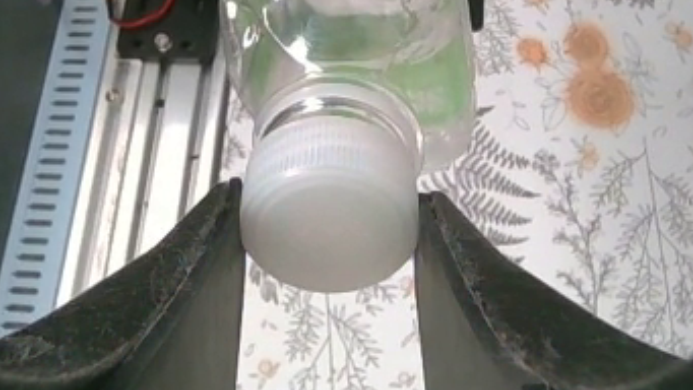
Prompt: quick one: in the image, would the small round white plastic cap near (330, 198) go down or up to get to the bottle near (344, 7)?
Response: up

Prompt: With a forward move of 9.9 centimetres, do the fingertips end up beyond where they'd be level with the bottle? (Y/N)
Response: Y

